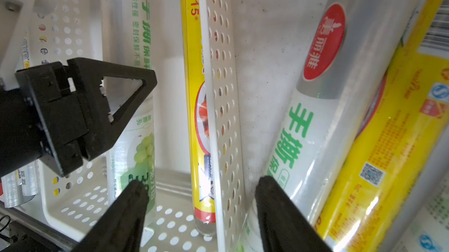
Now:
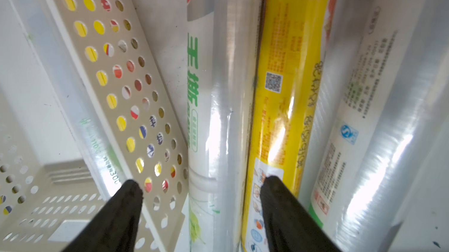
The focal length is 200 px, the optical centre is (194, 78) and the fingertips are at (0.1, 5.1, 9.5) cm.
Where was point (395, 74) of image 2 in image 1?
out of view
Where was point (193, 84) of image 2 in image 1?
[293, 148]
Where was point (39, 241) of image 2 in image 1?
[86, 222]
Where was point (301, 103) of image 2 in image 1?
[394, 201]
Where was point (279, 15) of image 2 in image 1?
[396, 120]
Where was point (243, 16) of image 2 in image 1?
[360, 109]
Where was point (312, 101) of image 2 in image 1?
[403, 203]
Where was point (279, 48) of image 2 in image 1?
[388, 147]
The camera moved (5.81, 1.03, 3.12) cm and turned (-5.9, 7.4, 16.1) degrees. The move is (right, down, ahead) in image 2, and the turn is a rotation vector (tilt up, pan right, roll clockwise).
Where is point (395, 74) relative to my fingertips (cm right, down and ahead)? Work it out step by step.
In image 1: out of view, so can't triangulate
Depth ≈ 10.5 cm
Right of the camera = (x - centre x) × depth / focal length = (395 - 194) × 10.5 / 200 = 10.6 cm
Down from the camera = (y - centre y) × depth / focal length = (74 - 78) × 10.5 / 200 = -0.2 cm
From the fingertips = (right, down, depth) - fingertips = (10.6, -0.2, 10.5) - (0.1, 5.1, 9.5) = (10.5, -5.3, 1.0) cm
Between the fingers? no
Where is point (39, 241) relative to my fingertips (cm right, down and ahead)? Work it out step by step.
In image 1: (86, 222)
Lens distortion: small
Without the rotation = (86, 222) rotated by (5.9, -7.4, -16.1) degrees = (103, 228)
Parallax in x = 103 - 39 = 64 px
Pixels from centre = 103 - 194 = -91 px
Depth = (focal length × move right - pixels from centre × move ahead) / parallax = (200 × 5.81 - (-91) × 3.12) / 64 = (1162 - (-283.92)) / 64 = 1445.92 / 64 = 22.6 cm
Right of the camera ≈ -17.6 cm
Down from the camera ≈ 17.3 cm
From the fingertips = (right, down, depth) - fingertips = (-17.6, 17.3, 22.6) - (0.1, 5.1, 9.5) = (-17.7, 12.2, 13.1) cm
Between the fingers? no
